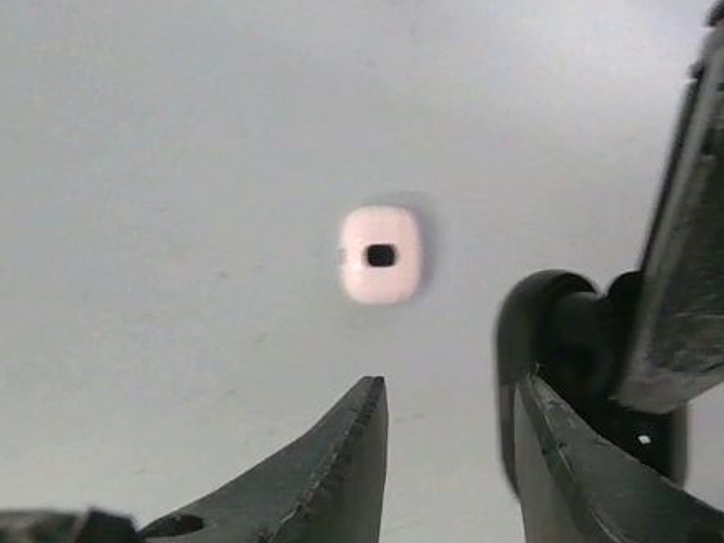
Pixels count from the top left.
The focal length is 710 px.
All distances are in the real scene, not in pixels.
The point at column 375, row 213 and the point at column 139, row 448 are 16.5 centimetres apart.
The distance between the lens and the point at column 375, row 213 is 38.4 centimetres.
As the crow flies, the point at column 264, row 317 to the point at column 251, row 382 is 3.4 centimetres.
